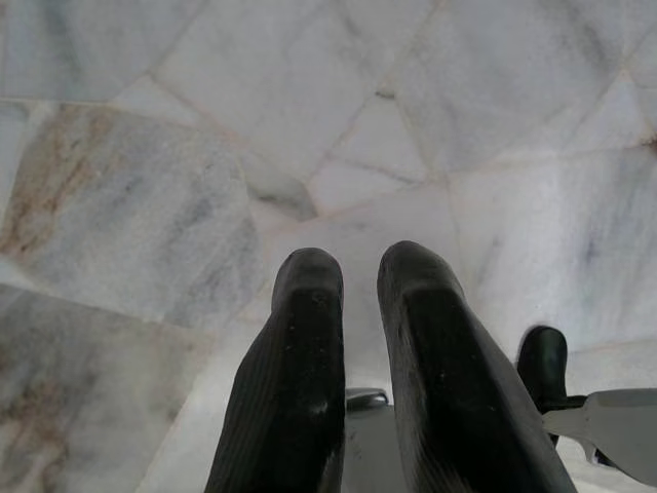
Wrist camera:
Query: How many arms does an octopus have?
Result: Eight
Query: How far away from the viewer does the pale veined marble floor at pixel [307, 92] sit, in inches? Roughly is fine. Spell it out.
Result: Twenty-seven inches.
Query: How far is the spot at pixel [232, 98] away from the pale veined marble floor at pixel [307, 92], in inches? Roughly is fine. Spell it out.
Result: Five inches.
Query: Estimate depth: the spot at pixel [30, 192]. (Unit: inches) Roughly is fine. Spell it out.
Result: Twenty-six inches.
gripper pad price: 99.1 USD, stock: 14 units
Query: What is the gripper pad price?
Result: The gripper pad price is 99.1 USD.
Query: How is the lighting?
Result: The lighting is soft and rather dim, with a few faint reflections.
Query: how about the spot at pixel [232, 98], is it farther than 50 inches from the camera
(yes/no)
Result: No.
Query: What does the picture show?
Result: Two black gripper fingers point out over a pale marble floor of irregular pieces, with a grey and black part at the lower right.
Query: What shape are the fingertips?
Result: Rounded
